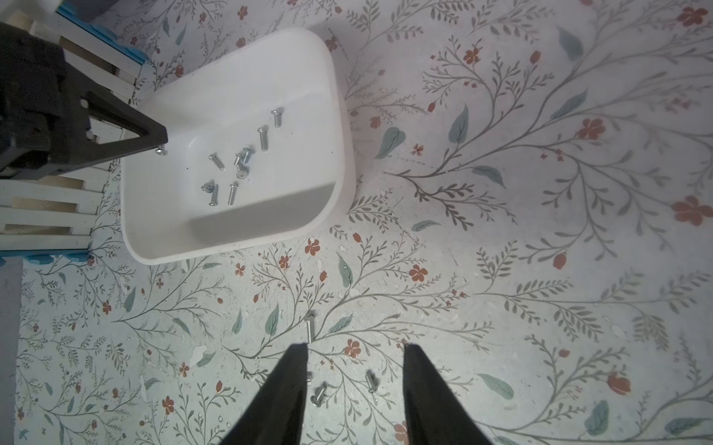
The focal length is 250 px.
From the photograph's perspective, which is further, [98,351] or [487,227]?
[98,351]

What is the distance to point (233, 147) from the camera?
294 mm

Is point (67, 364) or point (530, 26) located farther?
point (67, 364)

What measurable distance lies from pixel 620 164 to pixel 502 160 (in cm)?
7.4

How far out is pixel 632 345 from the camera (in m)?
0.166

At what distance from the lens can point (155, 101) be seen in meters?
0.257

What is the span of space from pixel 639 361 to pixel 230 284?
1.150 ft

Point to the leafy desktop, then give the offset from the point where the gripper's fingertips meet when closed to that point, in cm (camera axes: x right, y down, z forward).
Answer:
(501, 230), offset (11.7, -4.1, 10.3)

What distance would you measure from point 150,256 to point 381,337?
0.233 metres

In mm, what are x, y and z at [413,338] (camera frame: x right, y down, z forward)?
(51, 96, 213)

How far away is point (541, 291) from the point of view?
18.5cm

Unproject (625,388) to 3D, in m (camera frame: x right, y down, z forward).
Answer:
(0.181, 0.106, 0.165)

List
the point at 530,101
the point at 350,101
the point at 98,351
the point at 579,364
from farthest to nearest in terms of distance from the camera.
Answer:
1. the point at 98,351
2. the point at 350,101
3. the point at 530,101
4. the point at 579,364

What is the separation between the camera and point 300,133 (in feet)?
0.869

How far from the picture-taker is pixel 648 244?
16.8 centimetres

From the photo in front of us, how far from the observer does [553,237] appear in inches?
7.34

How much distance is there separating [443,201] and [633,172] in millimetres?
127

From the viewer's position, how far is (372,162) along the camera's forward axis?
240mm
